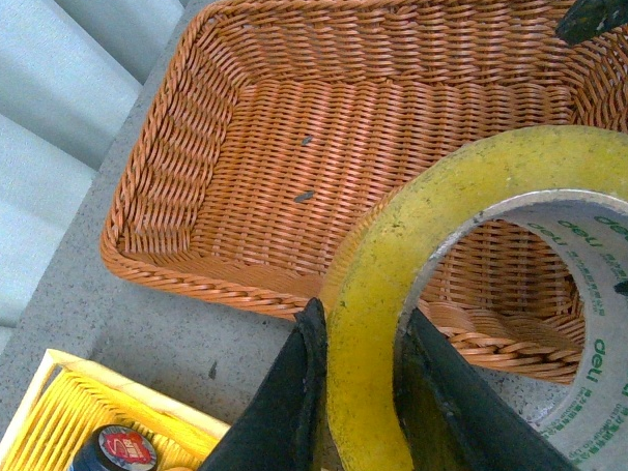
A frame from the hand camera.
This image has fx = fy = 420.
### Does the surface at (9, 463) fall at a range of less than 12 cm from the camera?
no

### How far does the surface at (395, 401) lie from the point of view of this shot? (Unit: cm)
8.7 cm

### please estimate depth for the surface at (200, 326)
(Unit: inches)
12.4 in

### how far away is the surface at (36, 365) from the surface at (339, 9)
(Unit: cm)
37.8 cm

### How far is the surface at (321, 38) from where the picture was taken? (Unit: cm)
32.8 cm

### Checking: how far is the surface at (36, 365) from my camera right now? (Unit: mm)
349 mm

